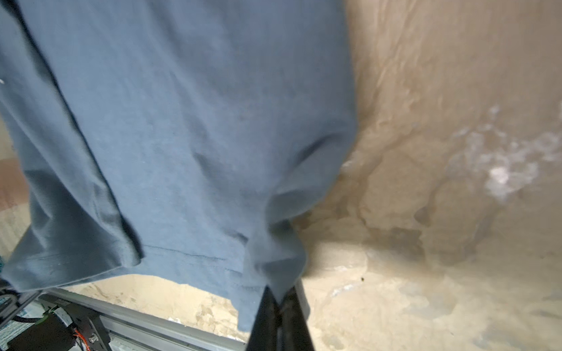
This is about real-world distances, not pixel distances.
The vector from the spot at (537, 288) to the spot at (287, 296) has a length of 0.092 meters.
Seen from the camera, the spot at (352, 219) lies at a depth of 0.106 meters.
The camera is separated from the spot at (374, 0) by 0.075 meters.
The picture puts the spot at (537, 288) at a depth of 0.085 meters.
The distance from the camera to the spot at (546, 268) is 0.082 meters.
